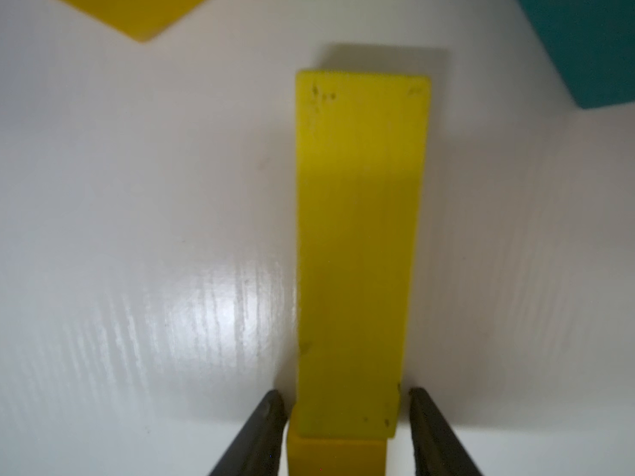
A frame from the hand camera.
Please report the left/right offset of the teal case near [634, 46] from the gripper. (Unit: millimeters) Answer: right by 54
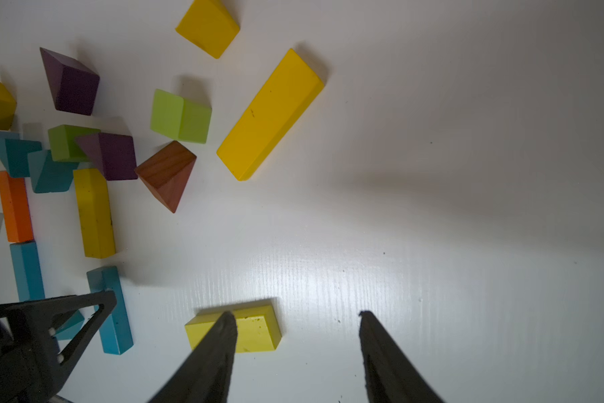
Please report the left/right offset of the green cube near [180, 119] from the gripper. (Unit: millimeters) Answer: left by 86
